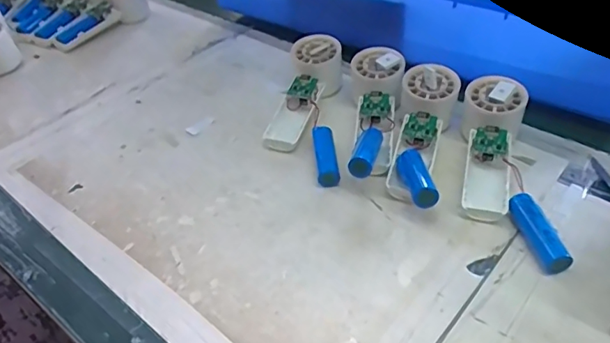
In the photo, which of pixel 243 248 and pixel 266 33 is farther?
pixel 266 33

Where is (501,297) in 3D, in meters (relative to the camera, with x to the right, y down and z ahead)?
(0.149, 0.096, 0.393)

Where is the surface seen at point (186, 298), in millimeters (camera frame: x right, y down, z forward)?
(-95, 101, 412)

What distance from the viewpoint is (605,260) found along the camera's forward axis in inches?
16.11

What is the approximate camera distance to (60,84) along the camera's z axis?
2.160ft

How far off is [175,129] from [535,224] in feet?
1.237

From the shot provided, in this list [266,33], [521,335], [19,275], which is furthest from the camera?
[266,33]

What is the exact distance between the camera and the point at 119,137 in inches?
22.27

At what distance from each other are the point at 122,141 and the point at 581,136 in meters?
0.493

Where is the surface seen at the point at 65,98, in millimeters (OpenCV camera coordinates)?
(-294, -89, 636)

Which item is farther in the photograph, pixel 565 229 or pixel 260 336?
pixel 565 229

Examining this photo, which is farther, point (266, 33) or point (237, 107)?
point (266, 33)

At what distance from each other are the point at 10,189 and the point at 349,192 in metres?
0.338

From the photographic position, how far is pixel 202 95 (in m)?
0.615

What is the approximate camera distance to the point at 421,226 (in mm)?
451

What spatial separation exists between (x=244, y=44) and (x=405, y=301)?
1.480ft

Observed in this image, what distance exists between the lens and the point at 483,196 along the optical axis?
0.454 meters

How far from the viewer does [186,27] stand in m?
0.747

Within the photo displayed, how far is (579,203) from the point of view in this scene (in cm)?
46.1

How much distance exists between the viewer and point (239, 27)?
2.464 feet

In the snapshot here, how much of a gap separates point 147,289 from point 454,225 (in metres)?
0.262

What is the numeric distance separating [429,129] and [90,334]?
0.345 m

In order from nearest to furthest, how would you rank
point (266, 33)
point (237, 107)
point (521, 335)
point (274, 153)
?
point (521, 335)
point (274, 153)
point (237, 107)
point (266, 33)
